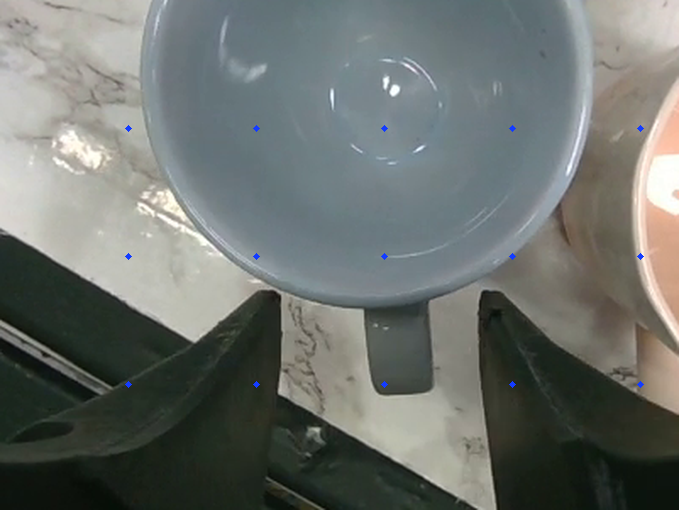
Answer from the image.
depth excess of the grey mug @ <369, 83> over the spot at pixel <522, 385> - 6.1 cm
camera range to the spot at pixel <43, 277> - 24.1 cm
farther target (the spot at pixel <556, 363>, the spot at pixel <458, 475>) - The spot at pixel <458, 475>
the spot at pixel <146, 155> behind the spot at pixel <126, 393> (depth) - 13.5 cm
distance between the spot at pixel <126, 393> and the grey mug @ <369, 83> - 9.0 cm
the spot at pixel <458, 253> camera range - 13.1 cm
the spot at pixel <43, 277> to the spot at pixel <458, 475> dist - 16.0 cm
